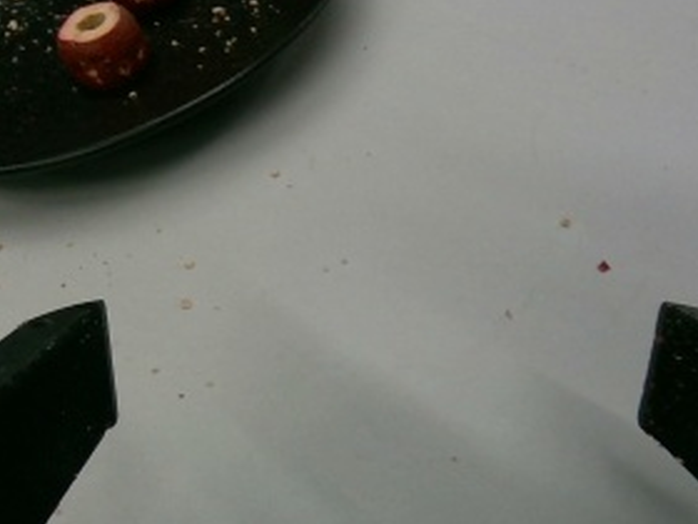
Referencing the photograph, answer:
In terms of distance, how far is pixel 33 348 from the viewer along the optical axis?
6.9 centimetres

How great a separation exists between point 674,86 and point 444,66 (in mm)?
69

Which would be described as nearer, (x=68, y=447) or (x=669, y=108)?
(x=68, y=447)

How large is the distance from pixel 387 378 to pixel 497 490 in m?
0.033

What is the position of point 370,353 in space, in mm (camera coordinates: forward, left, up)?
(130, -5, -22)

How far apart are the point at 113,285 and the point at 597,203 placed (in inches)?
5.34

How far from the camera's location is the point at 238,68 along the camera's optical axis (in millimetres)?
167

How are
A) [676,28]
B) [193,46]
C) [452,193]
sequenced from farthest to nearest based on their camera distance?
1. [193,46]
2. [676,28]
3. [452,193]

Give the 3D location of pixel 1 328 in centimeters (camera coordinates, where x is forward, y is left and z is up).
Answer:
(15.1, 10.1, -1.9)

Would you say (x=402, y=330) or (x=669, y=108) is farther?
(x=669, y=108)

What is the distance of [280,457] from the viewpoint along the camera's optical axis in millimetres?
119

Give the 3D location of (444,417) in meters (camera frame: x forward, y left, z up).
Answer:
(0.119, -0.021, -0.034)

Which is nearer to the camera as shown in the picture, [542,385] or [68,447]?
[68,447]

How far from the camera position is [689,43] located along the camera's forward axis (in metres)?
0.174

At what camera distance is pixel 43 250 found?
6.55 inches

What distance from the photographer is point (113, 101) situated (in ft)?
0.609

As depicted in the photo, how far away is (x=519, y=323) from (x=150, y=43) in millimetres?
174

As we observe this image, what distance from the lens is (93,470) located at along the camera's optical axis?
4.84 inches

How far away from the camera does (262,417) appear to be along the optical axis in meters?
0.125

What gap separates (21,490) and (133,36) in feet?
0.551

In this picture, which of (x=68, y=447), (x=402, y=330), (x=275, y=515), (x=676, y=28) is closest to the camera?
(x=68, y=447)

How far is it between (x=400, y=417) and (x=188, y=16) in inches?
7.10

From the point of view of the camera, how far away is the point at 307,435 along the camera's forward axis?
0.121 m
